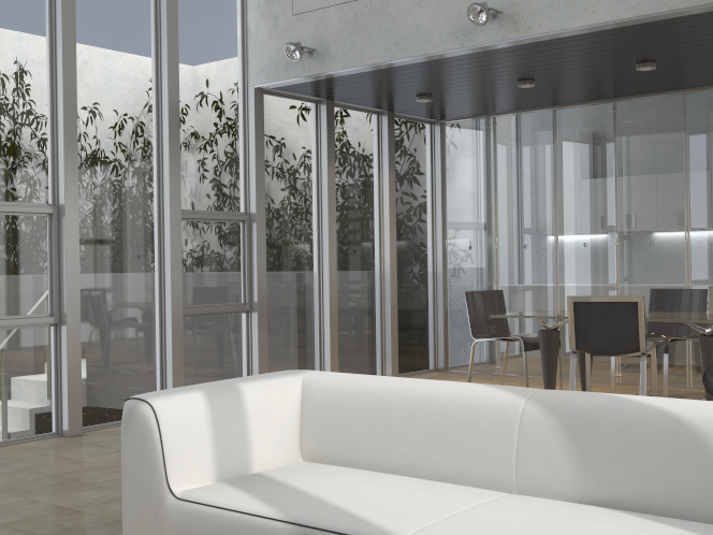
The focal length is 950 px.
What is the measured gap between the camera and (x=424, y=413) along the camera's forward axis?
355 cm

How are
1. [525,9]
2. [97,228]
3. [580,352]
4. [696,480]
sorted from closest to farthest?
[696,480]
[525,9]
[97,228]
[580,352]

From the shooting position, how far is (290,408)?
3.93 m

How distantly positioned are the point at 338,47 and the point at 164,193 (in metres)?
1.77

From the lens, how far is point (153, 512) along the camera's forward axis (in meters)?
3.44

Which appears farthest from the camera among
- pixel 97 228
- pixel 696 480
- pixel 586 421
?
pixel 97 228

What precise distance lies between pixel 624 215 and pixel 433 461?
19.5ft

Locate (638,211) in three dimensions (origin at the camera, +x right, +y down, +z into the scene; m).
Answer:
(2.63, -0.53, 8.78)

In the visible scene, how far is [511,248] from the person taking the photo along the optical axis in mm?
9658

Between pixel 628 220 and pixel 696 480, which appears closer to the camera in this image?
pixel 696 480

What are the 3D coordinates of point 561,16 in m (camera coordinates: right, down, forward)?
(1.35, -1.66, 6.24)

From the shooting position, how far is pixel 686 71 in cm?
761

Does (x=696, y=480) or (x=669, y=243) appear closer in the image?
(x=696, y=480)

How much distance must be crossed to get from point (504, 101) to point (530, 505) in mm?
6440

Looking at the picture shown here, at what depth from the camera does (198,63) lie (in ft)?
25.6

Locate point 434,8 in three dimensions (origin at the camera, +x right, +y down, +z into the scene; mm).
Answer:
(567, -1886, 6900)

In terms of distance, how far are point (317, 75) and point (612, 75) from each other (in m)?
2.43

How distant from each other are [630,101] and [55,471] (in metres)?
6.02

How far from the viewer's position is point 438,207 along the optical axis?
33.6 feet

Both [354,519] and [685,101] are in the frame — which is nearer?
[354,519]

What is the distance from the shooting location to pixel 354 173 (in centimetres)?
929

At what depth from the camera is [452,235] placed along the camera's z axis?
1017 cm

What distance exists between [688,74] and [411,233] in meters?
3.35
